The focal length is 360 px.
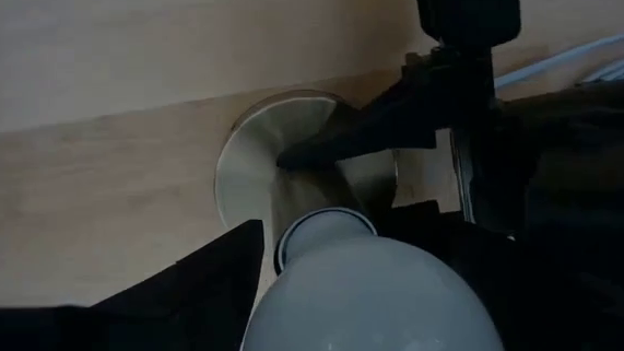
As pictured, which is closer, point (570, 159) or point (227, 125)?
point (570, 159)

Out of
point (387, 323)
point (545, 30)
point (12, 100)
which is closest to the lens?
point (387, 323)

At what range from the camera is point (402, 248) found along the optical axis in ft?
0.260

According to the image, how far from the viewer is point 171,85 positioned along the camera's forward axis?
0.185m

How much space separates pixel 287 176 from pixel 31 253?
0.510ft

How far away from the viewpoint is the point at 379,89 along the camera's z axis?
0.205 m

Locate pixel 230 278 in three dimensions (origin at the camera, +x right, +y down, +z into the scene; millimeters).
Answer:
(-19, 24, 83)

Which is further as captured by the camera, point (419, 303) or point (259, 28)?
point (259, 28)

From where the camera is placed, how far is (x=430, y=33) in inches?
4.92

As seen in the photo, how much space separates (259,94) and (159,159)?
6.6 cm

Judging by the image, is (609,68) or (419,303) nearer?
(419,303)

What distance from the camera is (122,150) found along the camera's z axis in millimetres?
192

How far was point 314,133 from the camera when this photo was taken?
194 millimetres

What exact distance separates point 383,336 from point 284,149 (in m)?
0.141

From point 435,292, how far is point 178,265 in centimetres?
5.4

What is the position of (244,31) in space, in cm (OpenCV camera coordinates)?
(-3.5, -7.4, 18.2)

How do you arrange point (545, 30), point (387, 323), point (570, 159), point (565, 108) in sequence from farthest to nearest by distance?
point (545, 30)
point (565, 108)
point (570, 159)
point (387, 323)

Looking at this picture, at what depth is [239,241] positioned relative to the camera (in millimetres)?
91

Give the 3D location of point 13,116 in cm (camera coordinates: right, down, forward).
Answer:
(-14.9, -2.9, 17.8)

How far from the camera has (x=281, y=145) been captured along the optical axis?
0.638 feet

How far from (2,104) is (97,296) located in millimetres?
119

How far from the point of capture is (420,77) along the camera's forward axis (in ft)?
0.432

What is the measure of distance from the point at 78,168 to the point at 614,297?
0.729 ft
